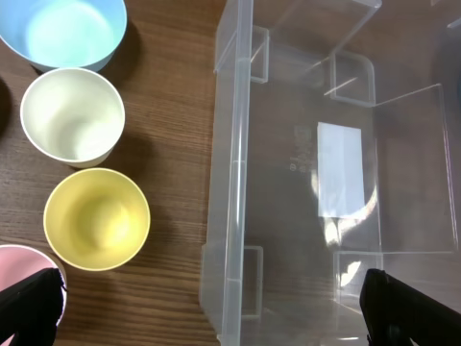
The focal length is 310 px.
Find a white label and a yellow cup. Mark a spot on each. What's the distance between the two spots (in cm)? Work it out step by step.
White label: at (340, 147), depth: about 41.1 cm
Yellow cup: at (96, 210), depth: about 30.8 cm
Gap in the image plane: about 29.1 cm
Depth gap = 41.1 - 30.8 = 10.3 cm
Total distance = sqrt(gap in the image plane^2 + depth gap^2) = sqrt(29.1^2 + 10.3^2) = 30.9 cm
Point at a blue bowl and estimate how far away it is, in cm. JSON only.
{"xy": [62, 33], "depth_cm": 33.1}
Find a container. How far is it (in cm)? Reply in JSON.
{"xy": [354, 190], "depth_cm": 40.7}
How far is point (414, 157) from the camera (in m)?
0.39
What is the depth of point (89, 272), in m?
0.30
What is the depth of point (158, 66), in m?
0.36
